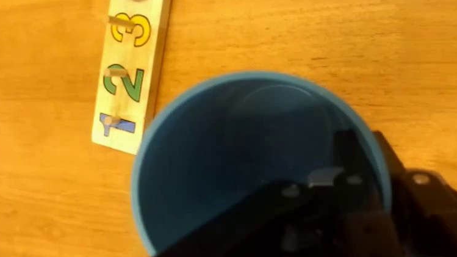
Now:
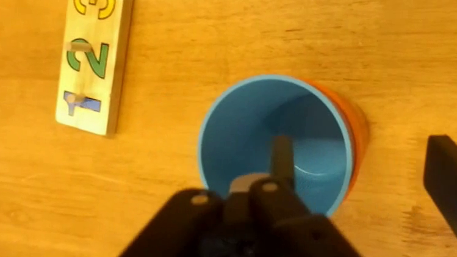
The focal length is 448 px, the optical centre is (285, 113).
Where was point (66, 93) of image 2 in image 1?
[102, 115]
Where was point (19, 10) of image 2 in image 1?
[58, 37]
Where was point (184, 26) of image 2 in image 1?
[215, 54]
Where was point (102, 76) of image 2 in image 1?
[137, 99]
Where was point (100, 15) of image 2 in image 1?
[136, 43]
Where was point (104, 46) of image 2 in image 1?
[139, 71]
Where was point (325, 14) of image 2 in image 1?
[349, 44]
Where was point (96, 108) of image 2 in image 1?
[131, 129]
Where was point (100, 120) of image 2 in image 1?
[134, 141]
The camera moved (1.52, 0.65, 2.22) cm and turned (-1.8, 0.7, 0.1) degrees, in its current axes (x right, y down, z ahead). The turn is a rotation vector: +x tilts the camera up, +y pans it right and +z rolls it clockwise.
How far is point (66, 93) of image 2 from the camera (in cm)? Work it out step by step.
Same point in image 1: (102, 115)
Lens distortion: small
Without the rotation = (102, 115) rotated by (1.8, -0.7, -0.1) degrees = (96, 101)
Shift in x = 96 − 66 = 30 px
Pixels from centre = 96 − 285 = -189 px
Depth = (focal length × move right − pixels from centre × move ahead) ÷ shift = (448 × 1.52 − (-189) × 2.22) ÷ 30 = (680.96 − (-419.58)) ÷ 30 = 1100.54 ÷ 30 = 36.7 cm
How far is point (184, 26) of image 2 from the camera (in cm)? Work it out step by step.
Same point in image 1: (215, 54)
Lens distortion: small
Without the rotation = (215, 54) rotated by (1.8, -0.7, -0.1) degrees = (209, 40)
Shift in x = 209 − 184 = 25 px
Pixels from centre = 209 − 285 = -76 px
Depth = (focal length × move right − pixels from centre × move ahead) ÷ shift = (448 × 1.52 − (-76) × 2.22) ÷ 25 = (680.96 − (-168.72)) ÷ 25 = 849.68 ÷ 25 = 34.0 cm
